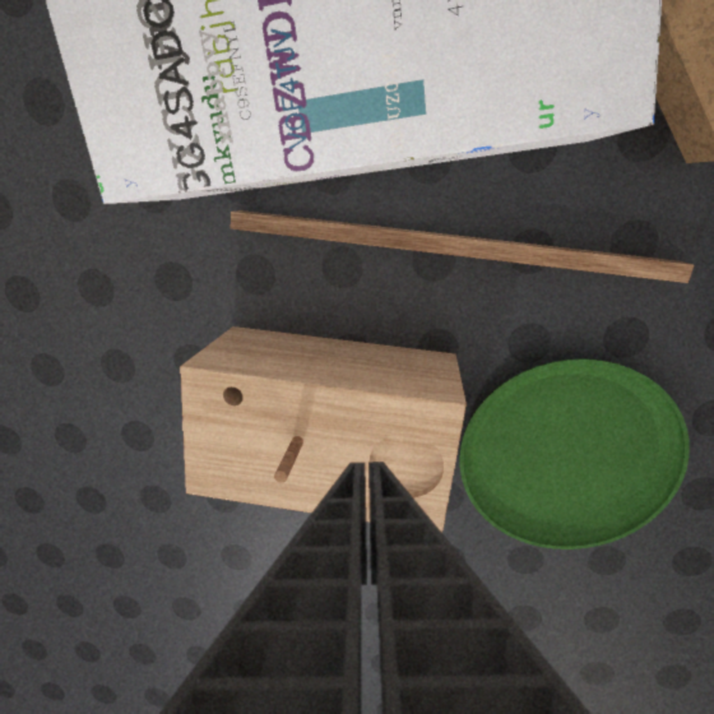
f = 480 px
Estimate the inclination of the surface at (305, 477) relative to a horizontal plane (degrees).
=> 0
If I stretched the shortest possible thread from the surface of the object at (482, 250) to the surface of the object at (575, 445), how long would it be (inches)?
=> 2
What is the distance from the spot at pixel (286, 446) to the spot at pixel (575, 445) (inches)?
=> 7
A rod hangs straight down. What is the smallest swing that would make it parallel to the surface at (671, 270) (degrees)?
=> 90
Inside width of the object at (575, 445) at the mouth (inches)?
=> 5
